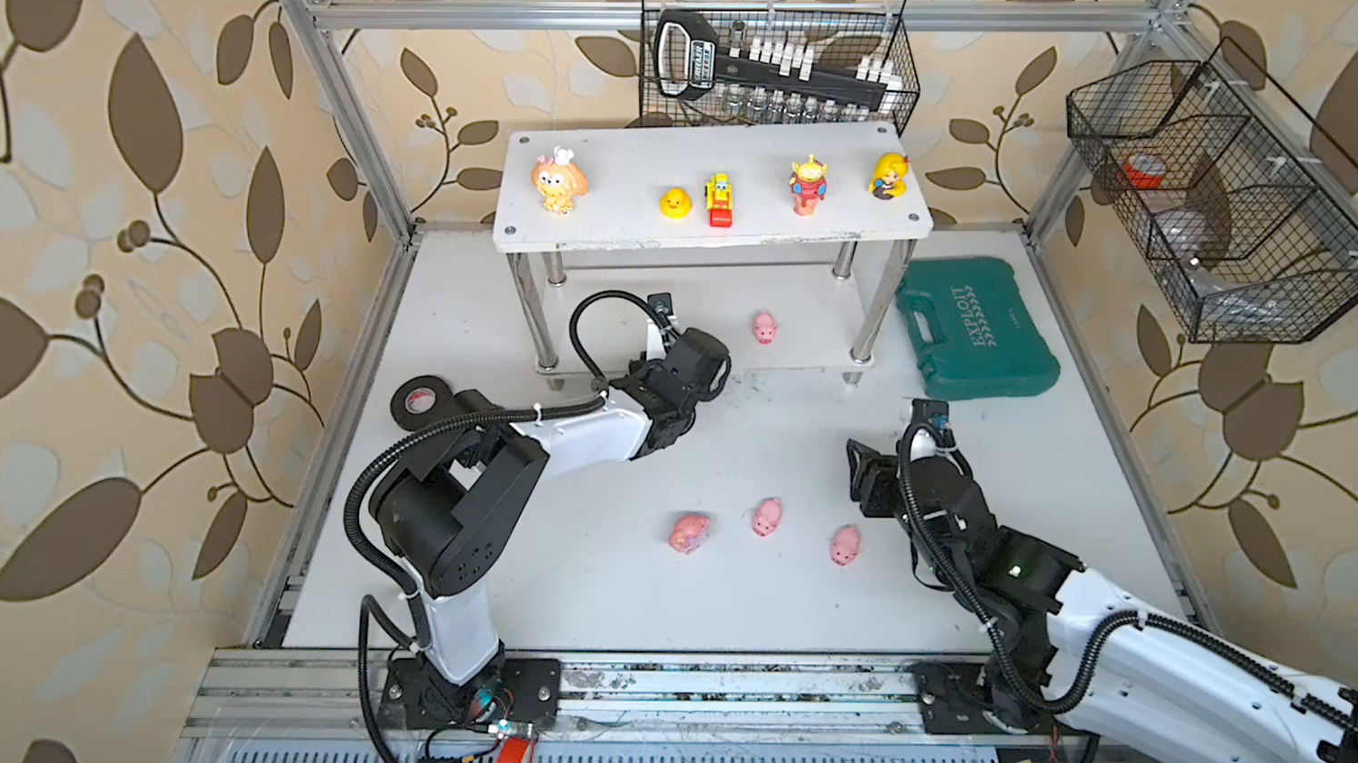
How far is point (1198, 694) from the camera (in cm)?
48.3
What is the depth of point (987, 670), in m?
0.678
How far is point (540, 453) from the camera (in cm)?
49.8
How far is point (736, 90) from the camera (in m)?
0.901
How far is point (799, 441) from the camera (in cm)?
95.6
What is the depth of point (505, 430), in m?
0.524
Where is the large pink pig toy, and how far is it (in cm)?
(691, 530), 82.8 cm
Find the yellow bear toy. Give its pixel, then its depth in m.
(889, 180), 0.760 m
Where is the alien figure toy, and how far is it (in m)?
(808, 183), 0.719 m
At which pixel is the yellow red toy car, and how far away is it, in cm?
(719, 189), 75.0 cm
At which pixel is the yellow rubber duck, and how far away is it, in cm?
(676, 202), 73.9 cm
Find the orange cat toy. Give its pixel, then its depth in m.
(558, 182), 0.725 m
